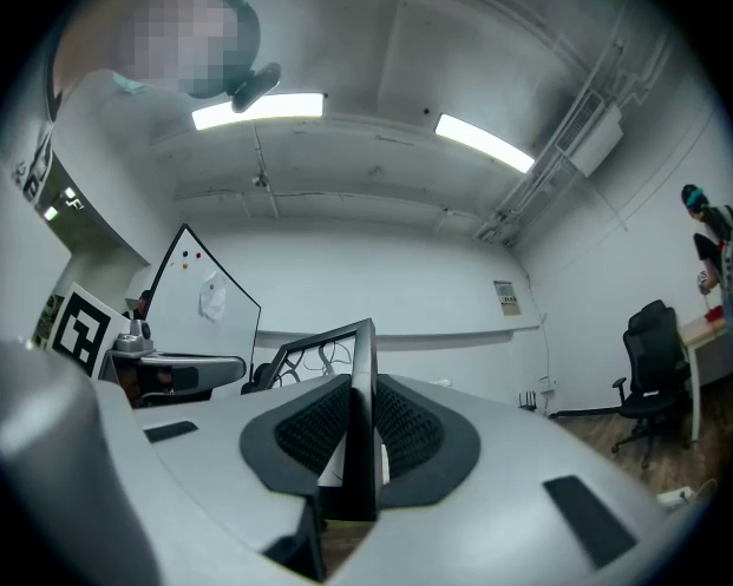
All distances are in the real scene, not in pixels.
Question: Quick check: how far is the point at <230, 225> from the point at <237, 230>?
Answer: The actual distance between the point at <230, 225> and the point at <237, 230> is close to 18.9 cm.

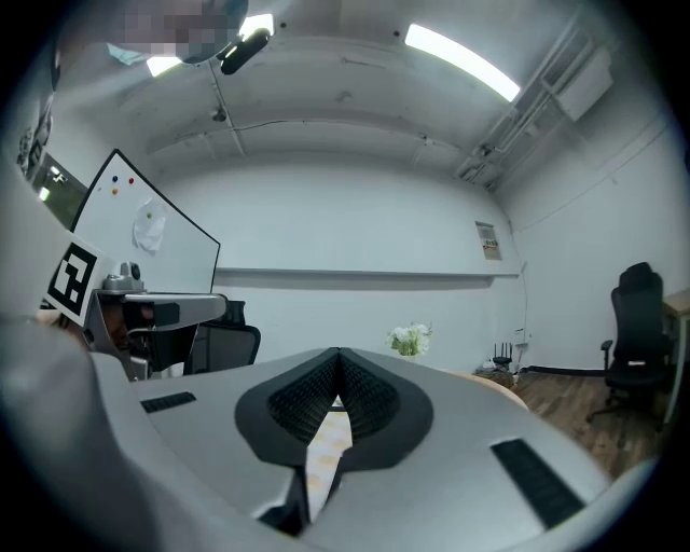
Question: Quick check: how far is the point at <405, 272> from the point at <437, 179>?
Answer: The actual distance between the point at <405, 272> and the point at <437, 179> is close to 151.1 cm.

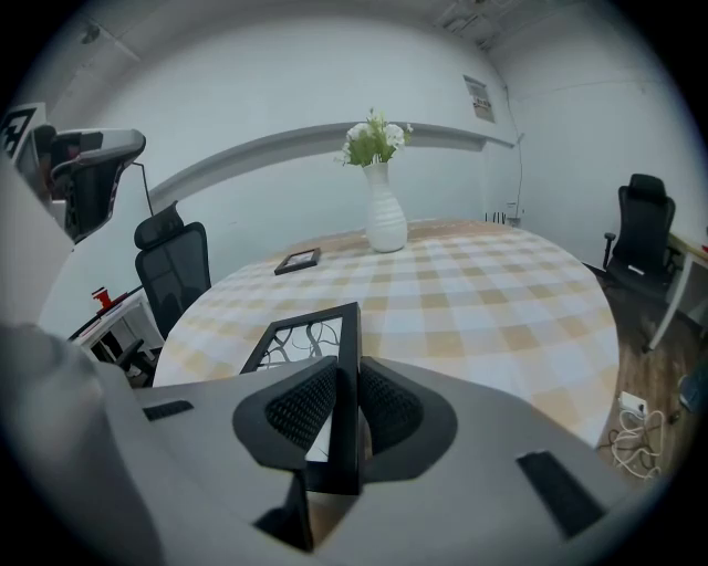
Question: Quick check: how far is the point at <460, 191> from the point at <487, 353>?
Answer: The actual distance between the point at <460, 191> and the point at <487, 353> is close to 195.6 cm.

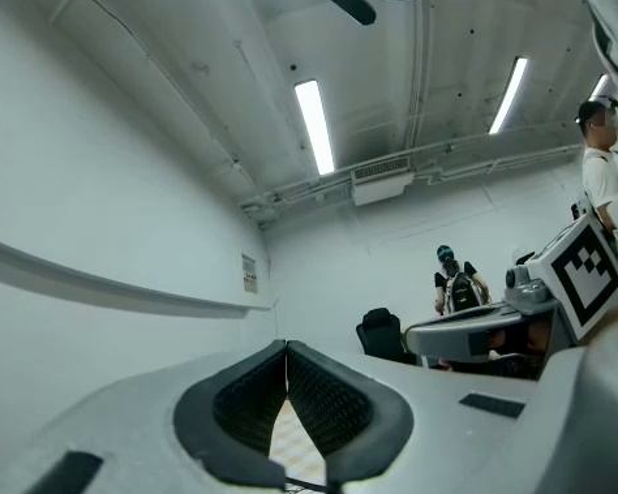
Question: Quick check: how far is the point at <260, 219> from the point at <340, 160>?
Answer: The actual distance between the point at <260, 219> and the point at <340, 160> is close to 170.5 cm.

